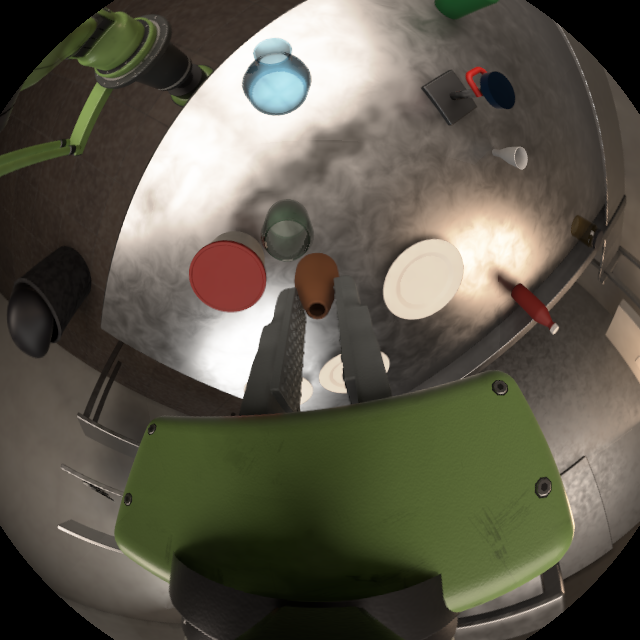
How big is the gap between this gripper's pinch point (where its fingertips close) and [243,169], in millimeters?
338

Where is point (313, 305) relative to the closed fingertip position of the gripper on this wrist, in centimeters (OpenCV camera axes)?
(-0.3, 1.3, -1.2)

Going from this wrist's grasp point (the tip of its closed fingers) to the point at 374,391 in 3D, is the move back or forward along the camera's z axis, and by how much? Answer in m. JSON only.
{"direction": "back", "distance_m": 0.083}

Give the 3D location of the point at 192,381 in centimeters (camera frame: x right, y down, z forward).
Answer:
(-133.7, 64.5, 209.0)

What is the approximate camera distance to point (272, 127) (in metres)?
0.29

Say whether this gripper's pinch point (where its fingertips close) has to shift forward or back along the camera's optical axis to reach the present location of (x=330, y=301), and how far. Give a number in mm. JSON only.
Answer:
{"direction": "back", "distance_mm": 29}

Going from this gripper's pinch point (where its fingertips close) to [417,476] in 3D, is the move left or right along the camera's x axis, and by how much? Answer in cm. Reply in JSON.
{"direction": "right", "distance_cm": 1.7}

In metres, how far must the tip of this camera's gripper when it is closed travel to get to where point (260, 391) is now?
0.09

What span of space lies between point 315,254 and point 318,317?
0.04m

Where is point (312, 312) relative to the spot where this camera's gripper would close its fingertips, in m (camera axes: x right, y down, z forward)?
(-0.004, 0.018, -0.024)

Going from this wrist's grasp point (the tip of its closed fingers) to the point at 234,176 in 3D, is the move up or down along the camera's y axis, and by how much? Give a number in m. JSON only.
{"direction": "up", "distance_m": 0.237}

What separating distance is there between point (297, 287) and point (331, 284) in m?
0.02

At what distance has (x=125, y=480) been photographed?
137.2cm

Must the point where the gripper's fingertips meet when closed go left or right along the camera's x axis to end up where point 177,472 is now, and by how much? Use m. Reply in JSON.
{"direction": "left", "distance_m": 0.034}

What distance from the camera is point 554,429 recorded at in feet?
3.44

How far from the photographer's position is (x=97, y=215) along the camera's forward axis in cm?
91.2

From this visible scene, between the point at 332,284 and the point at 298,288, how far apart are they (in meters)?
0.02

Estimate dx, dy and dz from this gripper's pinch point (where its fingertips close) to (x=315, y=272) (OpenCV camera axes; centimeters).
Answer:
(-0.2, -0.4, -2.1)

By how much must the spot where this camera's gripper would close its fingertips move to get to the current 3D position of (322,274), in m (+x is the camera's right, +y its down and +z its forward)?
(0.002, -0.003, -0.022)

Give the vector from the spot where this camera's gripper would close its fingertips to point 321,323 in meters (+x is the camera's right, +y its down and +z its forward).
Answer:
(0.004, 0.031, 0.445)
